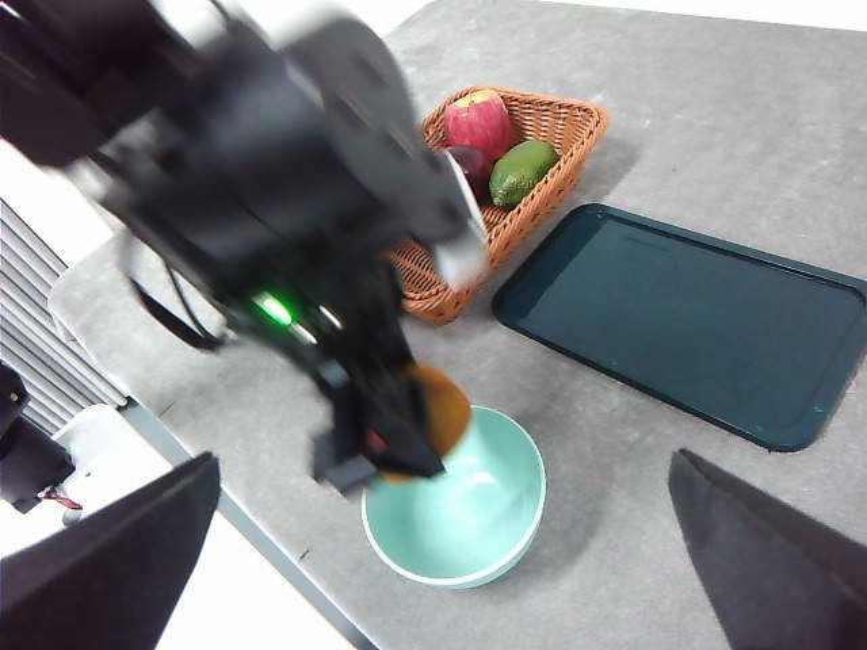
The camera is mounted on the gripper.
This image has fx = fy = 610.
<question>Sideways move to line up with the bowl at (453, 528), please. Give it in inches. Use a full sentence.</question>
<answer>To be in line with the bowl at (453, 528), the fingertips should slide 0.2 inches to the right.</answer>
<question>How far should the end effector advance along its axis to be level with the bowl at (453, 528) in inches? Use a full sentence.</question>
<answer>The remaining forward travel before the fingers are even with the bowl at (453, 528) is 9.3 inches.</answer>
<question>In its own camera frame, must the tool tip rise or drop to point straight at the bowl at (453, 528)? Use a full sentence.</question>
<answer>In the wrist camera image, pointing straight at the bowl at (453, 528) requires the gripper to move down.</answer>
